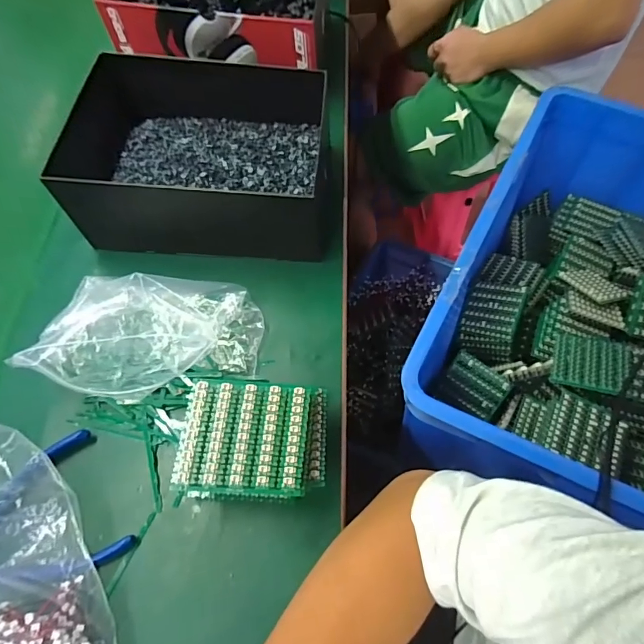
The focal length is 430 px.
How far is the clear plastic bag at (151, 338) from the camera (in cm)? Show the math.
Endpoints: (27, 348), (253, 374)
Real span: about 19.7 cm
Apparent span = sqrt((253 - 27)^2 + (374 - 348)^2) = 227 px
Distance from the camera = focal length * real span / apparent span = 430 * 19.7 / 227 = 37.3 cm
